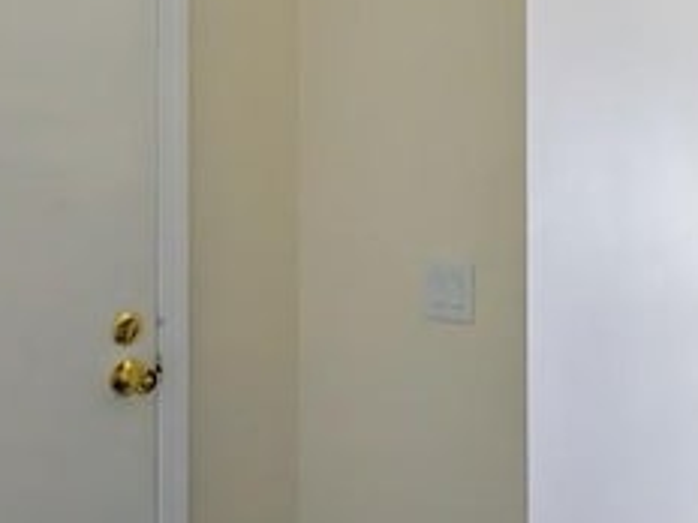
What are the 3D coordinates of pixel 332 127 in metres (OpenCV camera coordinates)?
(-0.03, -0.30, 1.98)

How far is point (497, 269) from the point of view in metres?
1.72

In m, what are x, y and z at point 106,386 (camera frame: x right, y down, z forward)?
(-0.42, 0.22, 1.75)

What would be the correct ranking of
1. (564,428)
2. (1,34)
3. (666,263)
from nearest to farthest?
(1,34) → (564,428) → (666,263)

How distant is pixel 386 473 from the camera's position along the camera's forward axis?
197 centimetres

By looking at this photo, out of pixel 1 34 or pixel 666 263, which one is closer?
pixel 1 34

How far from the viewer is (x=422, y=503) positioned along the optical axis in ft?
6.28

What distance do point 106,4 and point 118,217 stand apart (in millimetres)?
387

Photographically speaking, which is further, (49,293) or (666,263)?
(666,263)

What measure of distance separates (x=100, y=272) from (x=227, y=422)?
1.49 ft

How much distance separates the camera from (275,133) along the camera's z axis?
6.56 feet

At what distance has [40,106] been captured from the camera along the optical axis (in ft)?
5.25

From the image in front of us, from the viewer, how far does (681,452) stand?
236 cm

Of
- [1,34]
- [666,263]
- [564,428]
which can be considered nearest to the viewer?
[1,34]

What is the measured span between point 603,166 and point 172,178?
90 centimetres

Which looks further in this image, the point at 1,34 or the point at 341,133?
the point at 341,133

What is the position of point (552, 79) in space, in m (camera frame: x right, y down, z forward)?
(0.40, -0.36, 1.70)

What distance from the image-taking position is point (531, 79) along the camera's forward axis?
164 cm

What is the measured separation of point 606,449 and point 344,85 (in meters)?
1.00

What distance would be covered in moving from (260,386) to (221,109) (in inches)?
23.8

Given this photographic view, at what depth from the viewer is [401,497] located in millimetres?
1951

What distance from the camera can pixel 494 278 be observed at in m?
1.73

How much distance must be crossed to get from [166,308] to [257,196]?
32cm
